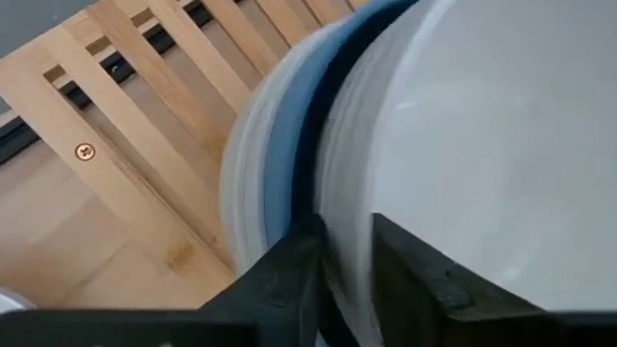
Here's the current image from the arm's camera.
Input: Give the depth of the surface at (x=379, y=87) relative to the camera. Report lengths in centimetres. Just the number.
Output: 9
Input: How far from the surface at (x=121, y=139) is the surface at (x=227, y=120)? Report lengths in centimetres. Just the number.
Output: 6
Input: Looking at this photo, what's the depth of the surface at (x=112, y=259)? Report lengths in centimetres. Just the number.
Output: 35
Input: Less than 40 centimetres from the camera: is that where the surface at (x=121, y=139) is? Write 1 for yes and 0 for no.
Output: 1
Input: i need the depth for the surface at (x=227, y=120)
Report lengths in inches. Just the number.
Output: 8
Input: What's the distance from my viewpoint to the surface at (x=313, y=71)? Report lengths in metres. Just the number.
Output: 0.12
